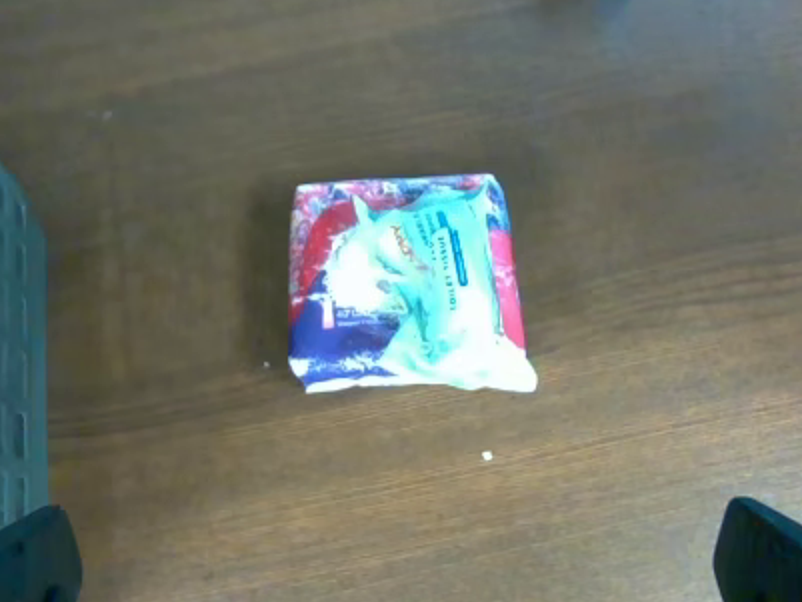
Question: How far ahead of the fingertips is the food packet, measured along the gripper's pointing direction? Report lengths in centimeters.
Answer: roughly 25.8 cm

